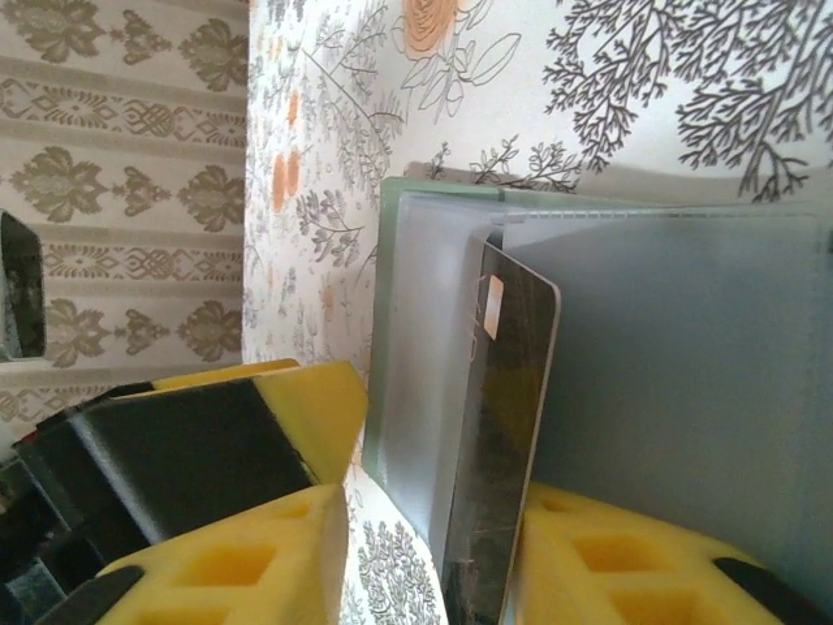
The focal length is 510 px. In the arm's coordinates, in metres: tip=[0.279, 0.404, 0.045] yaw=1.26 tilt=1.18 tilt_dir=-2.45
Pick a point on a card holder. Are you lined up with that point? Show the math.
Card holder: pixel (423, 327)
Where the gripper would land, going straight down: (472, 498)
Offset right in the picture ~ -0.036 m
Offset up in the picture ~ 0.035 m
Picture right, in the arm's axes = (cos(yaw), sin(yaw)) = (cos(1.26), sin(1.26)) = (0.306, 0.952)
Picture up, in the arm's axes = (-sin(yaw), cos(yaw)) = (-0.952, 0.306)
Move = offset right * picture right + offset up * picture up = -0.036 * (0.306, 0.952) + 0.035 * (-0.952, 0.306) = (-0.044, -0.024) m
New position = tip + move = (0.279, 0.404) + (-0.044, -0.024) = (0.235, 0.380) m
Length of the move = sqrt((-0.044)**2 + (-0.024)**2) = 0.050 m
Lined up (within 0.02 m)? 0.050 >= 0.02, so no
